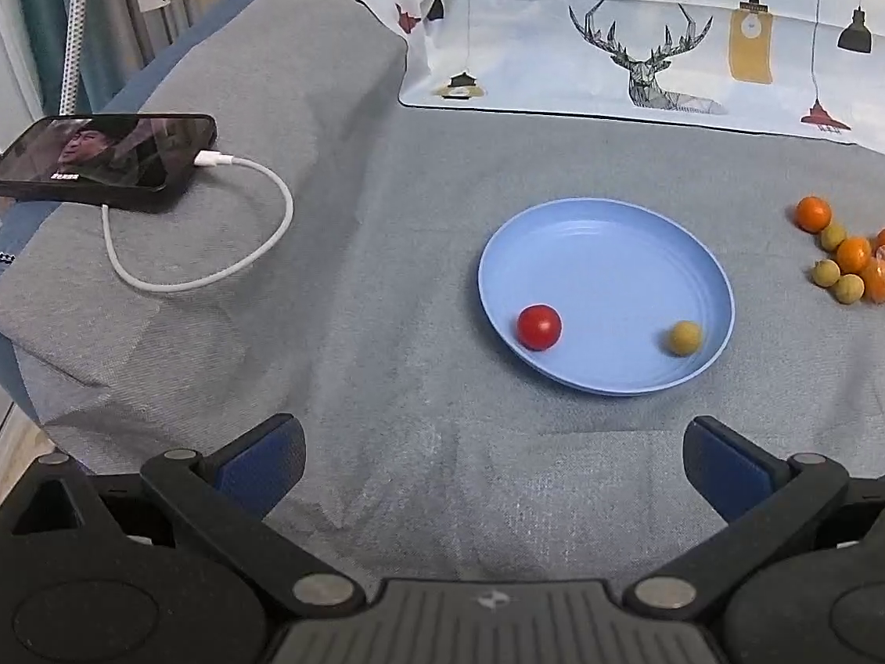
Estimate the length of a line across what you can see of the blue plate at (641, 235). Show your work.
Physical size: about 19.9 cm
Edges: (479, 264), (732, 331)
Apparent size = sqrt((732 - 479)^2 + (331 - 264)^2) = 262 px
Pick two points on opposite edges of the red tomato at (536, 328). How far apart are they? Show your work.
Physical size: about 3.3 cm
Edges: (514, 328), (562, 328)
Apparent size = 562 - 514 = 48 px
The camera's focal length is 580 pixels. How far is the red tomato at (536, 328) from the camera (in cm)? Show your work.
Depth = focal length * physical size / apparent size = 580 * 3.3 / 48 = 39.9 cm
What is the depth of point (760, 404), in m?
0.386
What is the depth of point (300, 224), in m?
0.381
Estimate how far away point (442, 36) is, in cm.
72.7
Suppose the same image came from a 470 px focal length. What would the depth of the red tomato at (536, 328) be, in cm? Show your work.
Depth = focal length * physical size / apparent size = 470 * 3.3 / 48 = 32.3 cm
